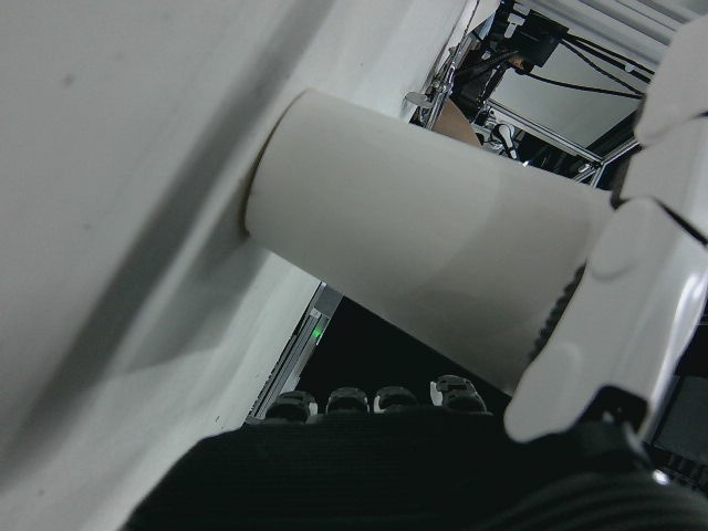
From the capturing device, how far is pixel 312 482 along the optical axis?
3.23 inches

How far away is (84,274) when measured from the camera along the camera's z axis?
0.09 meters

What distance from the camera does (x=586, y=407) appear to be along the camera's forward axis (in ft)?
0.24

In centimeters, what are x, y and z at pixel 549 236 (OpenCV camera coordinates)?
(4.6, -0.8, 12.3)

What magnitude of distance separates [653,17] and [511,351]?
54.9 centimetres

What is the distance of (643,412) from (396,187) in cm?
7.9

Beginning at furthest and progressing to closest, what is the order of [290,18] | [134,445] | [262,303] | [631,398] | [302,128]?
[262,303]
[134,445]
[302,128]
[290,18]
[631,398]

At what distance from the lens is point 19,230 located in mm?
69

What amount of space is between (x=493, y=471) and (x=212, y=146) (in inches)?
3.39

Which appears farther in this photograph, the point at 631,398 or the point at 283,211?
the point at 283,211

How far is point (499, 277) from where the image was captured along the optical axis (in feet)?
0.41

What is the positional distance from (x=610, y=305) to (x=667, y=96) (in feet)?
0.13

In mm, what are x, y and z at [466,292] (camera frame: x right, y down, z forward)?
(27, 6, 128)

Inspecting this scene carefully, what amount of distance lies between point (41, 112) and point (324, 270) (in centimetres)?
9.6

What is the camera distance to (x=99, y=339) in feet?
0.36

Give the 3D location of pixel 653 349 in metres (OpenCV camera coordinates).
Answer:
(0.043, 0.012, 0.074)

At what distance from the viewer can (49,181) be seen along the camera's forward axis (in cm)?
7.0

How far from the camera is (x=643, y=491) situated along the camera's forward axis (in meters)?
0.07

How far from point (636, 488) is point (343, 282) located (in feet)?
0.31

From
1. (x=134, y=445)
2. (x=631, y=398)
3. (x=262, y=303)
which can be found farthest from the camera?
(x=262, y=303)

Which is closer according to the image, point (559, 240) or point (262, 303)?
point (559, 240)

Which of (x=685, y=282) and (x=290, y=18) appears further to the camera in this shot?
(x=290, y=18)

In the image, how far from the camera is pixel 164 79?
8.3 cm
